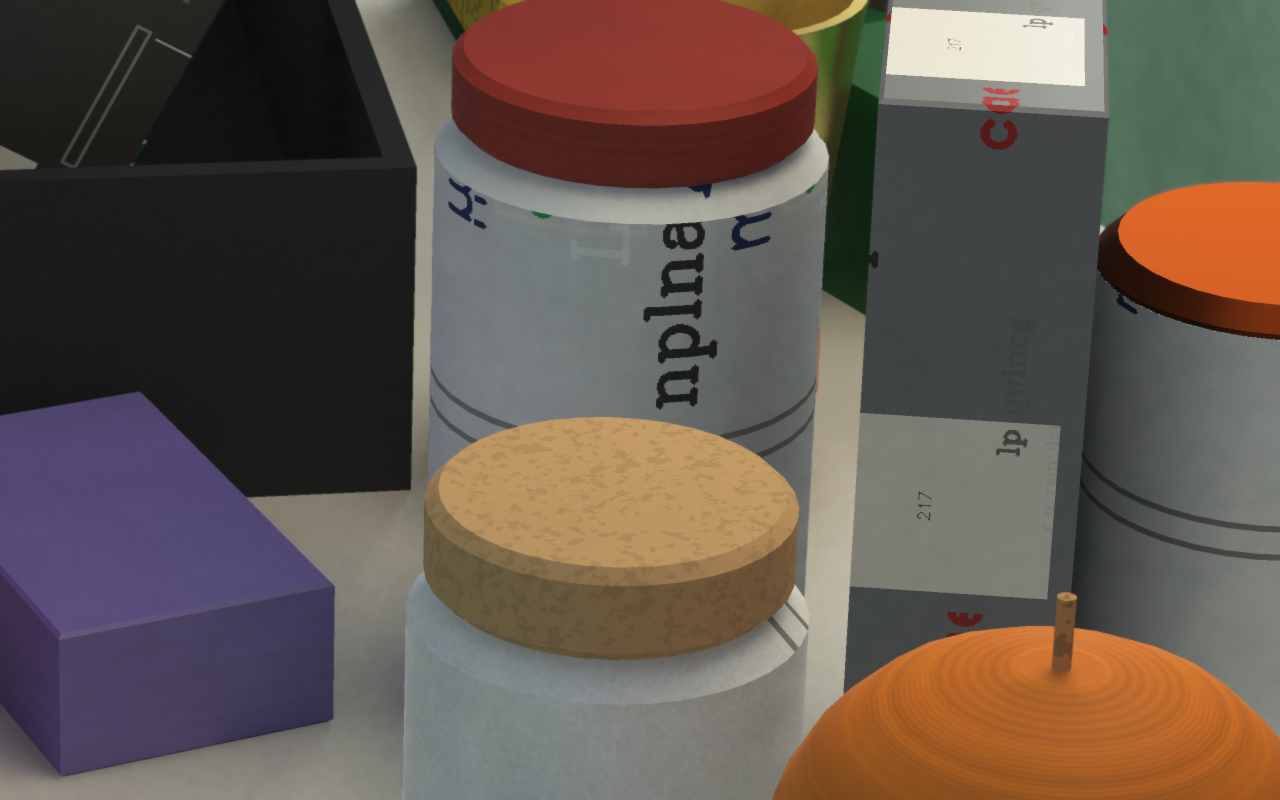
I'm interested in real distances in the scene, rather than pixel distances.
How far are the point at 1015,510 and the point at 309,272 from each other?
251mm

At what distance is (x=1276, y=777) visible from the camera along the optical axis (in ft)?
2.09

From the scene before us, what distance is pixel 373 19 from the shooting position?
1.35 metres

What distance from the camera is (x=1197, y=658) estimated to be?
90.7cm

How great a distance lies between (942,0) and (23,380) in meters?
0.27

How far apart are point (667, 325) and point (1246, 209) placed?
10.9cm

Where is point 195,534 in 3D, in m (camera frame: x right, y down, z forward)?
(-0.088, 0.027, 0.988)

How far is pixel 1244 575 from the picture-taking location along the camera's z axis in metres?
0.90

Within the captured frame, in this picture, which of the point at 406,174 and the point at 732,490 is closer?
the point at 732,490

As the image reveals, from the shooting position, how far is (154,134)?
4.123ft

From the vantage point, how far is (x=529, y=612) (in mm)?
726

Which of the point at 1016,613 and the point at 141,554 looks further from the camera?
the point at 141,554

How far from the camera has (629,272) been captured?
2.983 feet

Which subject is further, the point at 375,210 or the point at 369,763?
the point at 375,210

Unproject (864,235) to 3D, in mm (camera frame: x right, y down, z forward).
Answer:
(52, -38, 1170)

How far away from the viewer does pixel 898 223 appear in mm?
828

